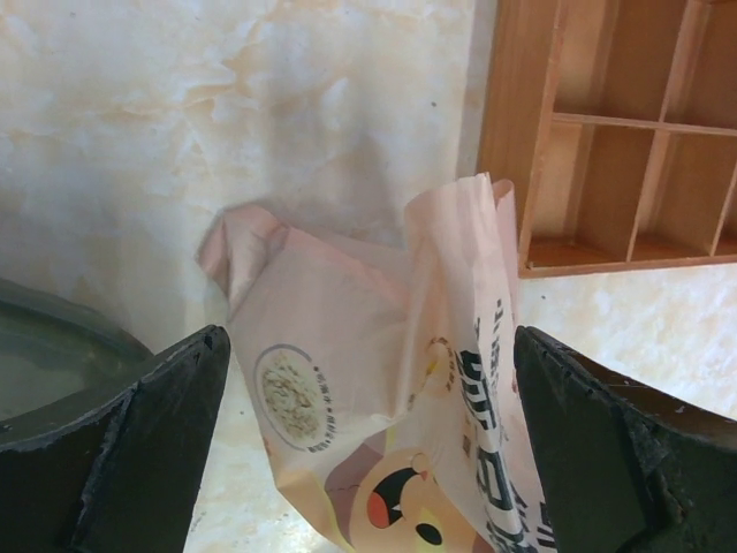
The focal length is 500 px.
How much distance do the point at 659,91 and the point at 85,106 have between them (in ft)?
0.972

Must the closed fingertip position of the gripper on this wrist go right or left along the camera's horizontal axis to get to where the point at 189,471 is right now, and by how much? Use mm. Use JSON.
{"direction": "left", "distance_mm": 43}

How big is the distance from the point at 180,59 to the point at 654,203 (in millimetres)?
334

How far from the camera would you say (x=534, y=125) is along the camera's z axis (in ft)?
0.827

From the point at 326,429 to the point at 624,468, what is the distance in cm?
14.4

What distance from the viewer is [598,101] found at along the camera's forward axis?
1.027ft

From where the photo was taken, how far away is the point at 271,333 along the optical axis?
0.720 feet

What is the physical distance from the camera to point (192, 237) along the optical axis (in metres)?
0.246

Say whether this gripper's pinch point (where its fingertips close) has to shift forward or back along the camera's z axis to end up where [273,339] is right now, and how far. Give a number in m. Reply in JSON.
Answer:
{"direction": "forward", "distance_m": 0.069}

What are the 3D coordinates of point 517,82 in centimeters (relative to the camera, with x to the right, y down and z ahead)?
(7.9, -10.2, 26.1)

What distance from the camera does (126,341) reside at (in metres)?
0.182

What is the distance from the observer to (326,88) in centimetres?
25.0

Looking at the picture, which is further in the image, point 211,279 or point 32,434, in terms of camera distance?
point 211,279

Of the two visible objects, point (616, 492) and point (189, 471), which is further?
point (189, 471)

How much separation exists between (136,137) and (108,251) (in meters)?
0.055

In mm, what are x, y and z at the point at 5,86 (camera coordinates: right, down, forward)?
(-146, -76, 198)

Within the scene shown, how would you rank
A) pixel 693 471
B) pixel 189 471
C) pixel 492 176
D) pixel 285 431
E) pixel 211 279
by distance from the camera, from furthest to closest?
pixel 492 176 → pixel 211 279 → pixel 285 431 → pixel 189 471 → pixel 693 471

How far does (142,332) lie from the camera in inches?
9.82

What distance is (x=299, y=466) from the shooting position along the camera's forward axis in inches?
9.18

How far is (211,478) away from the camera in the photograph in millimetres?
291

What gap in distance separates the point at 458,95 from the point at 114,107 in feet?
0.579

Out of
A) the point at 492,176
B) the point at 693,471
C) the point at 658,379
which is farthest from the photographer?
the point at 658,379

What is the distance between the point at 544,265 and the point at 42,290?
0.852 feet

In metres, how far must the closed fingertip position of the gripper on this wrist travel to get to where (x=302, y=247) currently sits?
0.091

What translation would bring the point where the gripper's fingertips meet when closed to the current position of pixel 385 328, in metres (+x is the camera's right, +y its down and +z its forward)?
(0.006, 0.001, 0.046)

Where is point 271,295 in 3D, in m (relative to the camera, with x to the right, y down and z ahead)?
(-0.044, 0.009, 0.226)
